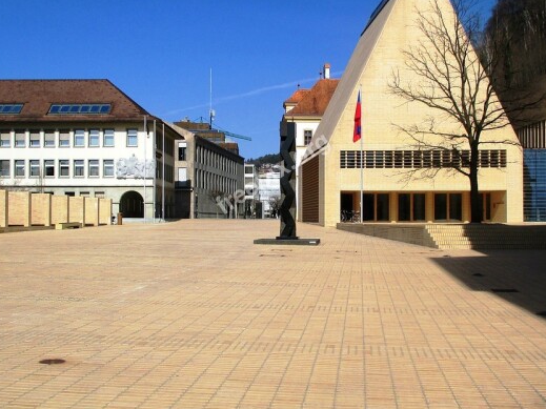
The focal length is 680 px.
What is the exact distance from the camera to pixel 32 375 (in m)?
5.96

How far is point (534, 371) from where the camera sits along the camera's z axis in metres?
6.06

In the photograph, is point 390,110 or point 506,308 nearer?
point 506,308

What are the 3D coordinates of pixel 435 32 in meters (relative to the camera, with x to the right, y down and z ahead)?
(8.13, -8.66, 33.96)

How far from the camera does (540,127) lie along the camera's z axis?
4983 cm

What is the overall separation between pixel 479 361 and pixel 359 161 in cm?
4088

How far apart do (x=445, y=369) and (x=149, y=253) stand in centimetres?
1463

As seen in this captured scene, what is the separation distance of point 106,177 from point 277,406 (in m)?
68.3

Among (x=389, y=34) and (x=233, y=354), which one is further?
(x=389, y=34)

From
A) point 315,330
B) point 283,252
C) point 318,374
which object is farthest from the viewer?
point 283,252

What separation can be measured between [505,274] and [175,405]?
10.5m

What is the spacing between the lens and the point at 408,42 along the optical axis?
4686 cm

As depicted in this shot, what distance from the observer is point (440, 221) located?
46.7 metres

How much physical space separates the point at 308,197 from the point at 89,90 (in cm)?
2901

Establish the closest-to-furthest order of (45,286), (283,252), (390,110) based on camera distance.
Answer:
1. (45,286)
2. (283,252)
3. (390,110)

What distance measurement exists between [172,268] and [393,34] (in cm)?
3617

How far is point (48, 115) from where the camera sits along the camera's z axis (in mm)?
70944

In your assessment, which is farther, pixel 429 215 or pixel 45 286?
pixel 429 215

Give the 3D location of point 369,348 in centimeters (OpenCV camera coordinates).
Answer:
(101, 150, 702)

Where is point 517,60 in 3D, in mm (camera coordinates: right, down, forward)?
(21190, -12513, 58425)

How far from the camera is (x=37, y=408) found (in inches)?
200

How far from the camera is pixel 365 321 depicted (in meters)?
8.60

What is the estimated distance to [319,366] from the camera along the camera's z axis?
6286mm
